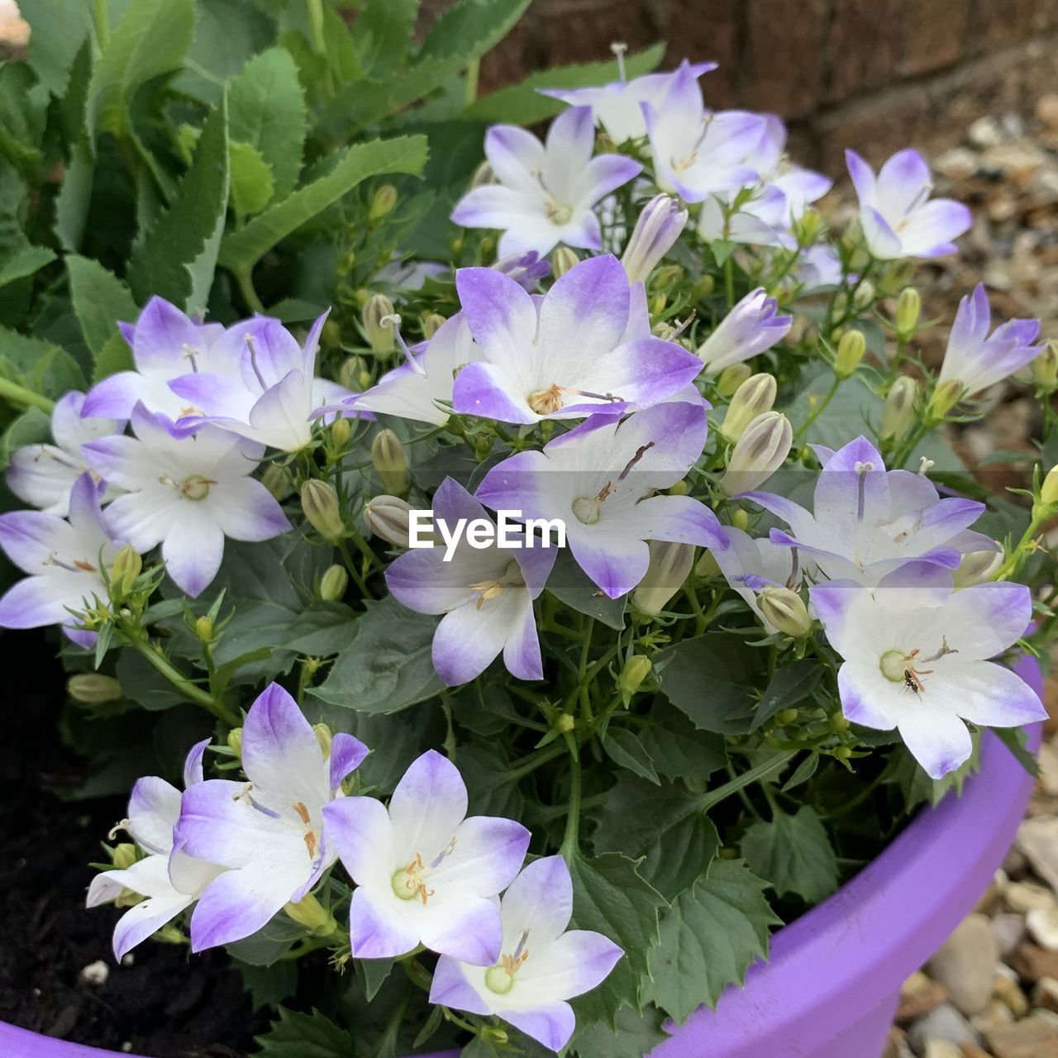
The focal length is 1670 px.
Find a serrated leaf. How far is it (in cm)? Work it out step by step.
Location: (188, 227)
Endpoints: (164, 297), (226, 105)
Size in pixels = √((226 − 164)² + (297 − 105)²) = 202 px
True size ≈ 5.0 cm
Depth = focal length × true size / size in pixels = 1670 × 5.0 / 202 = 41.3 cm
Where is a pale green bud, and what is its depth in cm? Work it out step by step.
Location: (389, 461)
Endpoints: (382, 430), (397, 495)
Size in pixels = √((397 − 382)² + (495 − 430)²) = 67 px
True size ≈ 1.3 cm
Depth = focal length × true size / size in pixels = 1670 × 1.3 / 67 = 32.4 cm
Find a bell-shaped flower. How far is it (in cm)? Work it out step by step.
Location: (265, 821)
Endpoints: (215, 946), (304, 717)
Size in pixels = √((304 − 215)² + (946 − 717)²) = 246 px
True size ≈ 4.3 cm
Depth = focal length × true size / size in pixels = 1670 × 4.3 / 246 = 29.2 cm
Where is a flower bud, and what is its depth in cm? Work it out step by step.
Location: (653, 236)
Endpoints: (628, 280), (674, 199)
Size in pixels = √((674 − 628)² + (280 − 199)²) = 93 px
True size ≈ 1.9 cm
Depth = focal length × true size / size in pixels = 1670 × 1.9 / 93 = 34.1 cm
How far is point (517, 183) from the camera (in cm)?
39.8
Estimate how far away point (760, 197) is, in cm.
39.6
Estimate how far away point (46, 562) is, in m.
0.356
